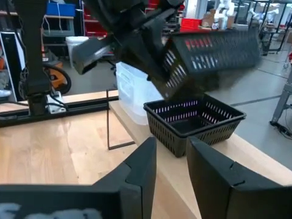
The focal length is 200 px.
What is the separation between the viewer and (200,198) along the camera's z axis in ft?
0.266

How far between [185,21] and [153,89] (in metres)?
2.791

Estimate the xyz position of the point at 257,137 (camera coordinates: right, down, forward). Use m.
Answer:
(1.266, 0.321, 2.178)

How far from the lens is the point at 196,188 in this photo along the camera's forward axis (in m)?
0.087

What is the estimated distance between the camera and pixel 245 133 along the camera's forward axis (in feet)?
7.405

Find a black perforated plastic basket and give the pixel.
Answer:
(214, 50)

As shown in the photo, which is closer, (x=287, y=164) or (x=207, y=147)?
(x=207, y=147)

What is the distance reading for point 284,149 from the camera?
2.014 m

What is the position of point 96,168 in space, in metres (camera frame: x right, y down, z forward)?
(-0.122, 0.146, 0.484)

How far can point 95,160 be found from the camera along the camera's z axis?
19.99 inches

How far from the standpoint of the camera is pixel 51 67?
2.694 meters

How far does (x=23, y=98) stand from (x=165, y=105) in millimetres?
501

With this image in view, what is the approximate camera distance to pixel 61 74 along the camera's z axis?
2.766m

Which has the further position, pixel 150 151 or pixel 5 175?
pixel 5 175

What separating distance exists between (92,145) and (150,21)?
15.81 inches

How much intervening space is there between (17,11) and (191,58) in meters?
0.461

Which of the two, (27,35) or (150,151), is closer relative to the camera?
(150,151)

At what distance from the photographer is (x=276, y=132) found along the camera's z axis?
2307 millimetres
